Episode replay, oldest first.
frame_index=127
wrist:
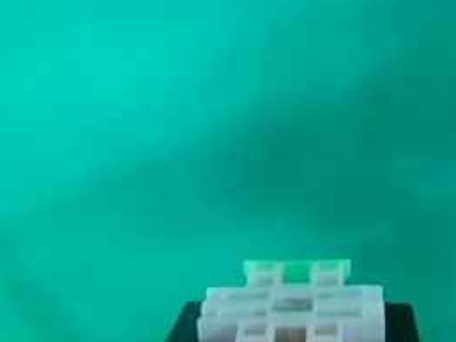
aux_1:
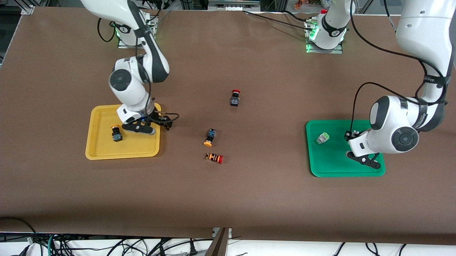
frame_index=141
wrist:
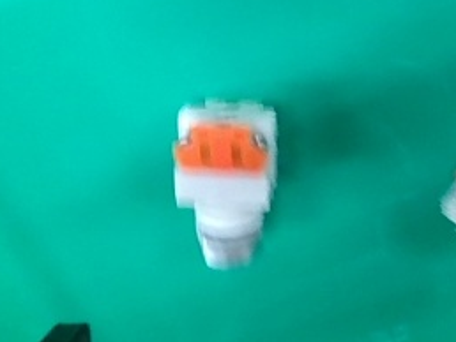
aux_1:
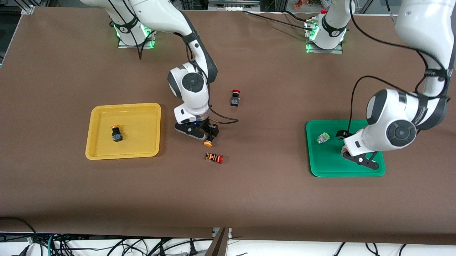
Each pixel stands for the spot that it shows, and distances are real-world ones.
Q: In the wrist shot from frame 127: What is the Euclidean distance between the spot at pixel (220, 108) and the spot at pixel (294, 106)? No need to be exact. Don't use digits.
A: Twenty-three millimetres
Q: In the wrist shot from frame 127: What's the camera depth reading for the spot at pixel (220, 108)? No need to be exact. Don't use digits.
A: Two hundred eighteen millimetres
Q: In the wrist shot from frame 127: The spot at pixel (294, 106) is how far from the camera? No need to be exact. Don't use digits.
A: Two hundred fourteen millimetres
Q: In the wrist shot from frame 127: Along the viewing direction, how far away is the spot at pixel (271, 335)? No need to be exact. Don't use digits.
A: One hundred twenty-eight millimetres
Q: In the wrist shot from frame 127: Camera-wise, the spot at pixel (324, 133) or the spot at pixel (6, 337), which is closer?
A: The spot at pixel (324, 133)
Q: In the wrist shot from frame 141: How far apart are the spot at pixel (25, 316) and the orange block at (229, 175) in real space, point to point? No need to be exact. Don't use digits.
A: One hundred forty millimetres
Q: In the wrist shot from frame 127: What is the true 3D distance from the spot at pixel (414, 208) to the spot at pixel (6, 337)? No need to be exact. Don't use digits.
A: One hundred fifty-two millimetres
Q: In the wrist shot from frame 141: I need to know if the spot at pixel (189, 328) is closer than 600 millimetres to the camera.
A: Yes
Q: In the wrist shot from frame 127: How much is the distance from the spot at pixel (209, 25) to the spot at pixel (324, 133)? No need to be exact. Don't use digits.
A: Forty-nine millimetres
